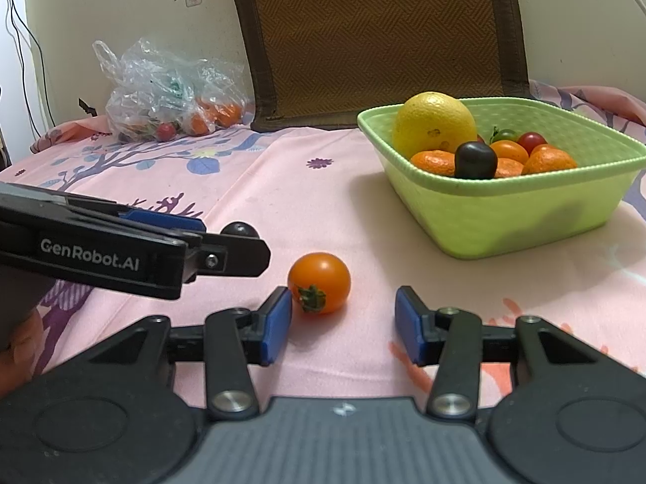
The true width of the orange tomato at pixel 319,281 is 2.8 centimeters.
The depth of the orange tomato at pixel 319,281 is 15.5 centimeters.
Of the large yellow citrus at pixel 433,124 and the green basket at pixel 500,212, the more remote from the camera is the large yellow citrus.
